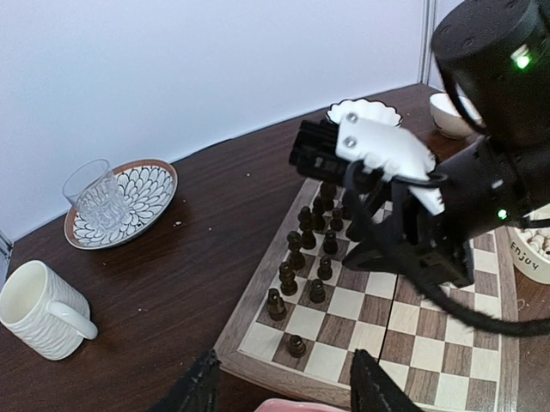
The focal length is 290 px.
Query: Operator question: is the white mug at pixel (45, 312) to the gripper's left in this view? (Y/N)
Result: Y.
Query: Side offset from my fingertips to the dark pawn at pixel (276, 304)?
Result: Left: 8 mm.
Query: Robot self-check: advance 200 mm in gripper direction; still short of the dark pawn at pixel (276, 304)? (Y/N)
Result: N.
